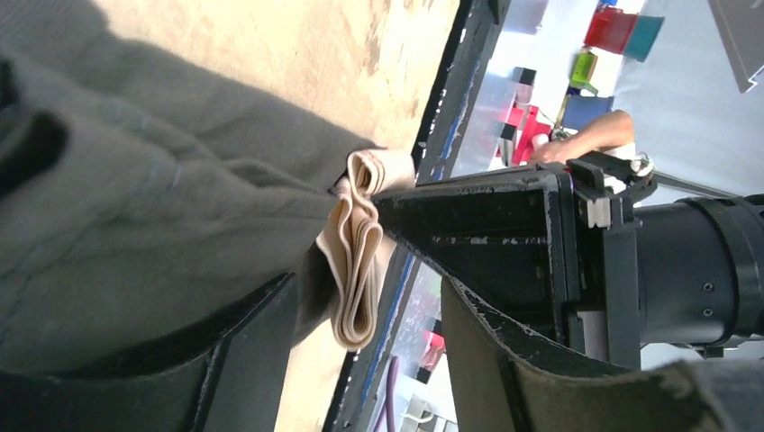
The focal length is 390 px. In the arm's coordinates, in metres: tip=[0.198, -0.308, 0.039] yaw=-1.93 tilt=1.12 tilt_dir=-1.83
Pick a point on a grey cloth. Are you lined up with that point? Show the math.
Grey cloth: pixel (178, 206)
Spot straight below the gripper: (333, 268)
Error right in the picture ≈ -0.043 m
Error up in the picture ≈ 0.063 m
Picture right, in the arm's axes = (cos(yaw), sin(yaw)) = (cos(-1.93), sin(-1.93)) = (-0.352, -0.936)
Picture up, in the arm's axes = (-sin(yaw), cos(yaw)) = (0.936, -0.352)
Move = error right * picture right + error up * picture up = -0.043 * (-0.352, -0.936) + 0.063 * (0.936, -0.352) = (0.074, 0.018) m
Target = tip + move = (0.198, -0.308) + (0.074, 0.018) = (0.272, -0.290) m
Length of the move = sqrt(0.074^2 + 0.018^2) = 0.076 m
Lined up (within 0.02 m)? 0.076 >= 0.02, so no
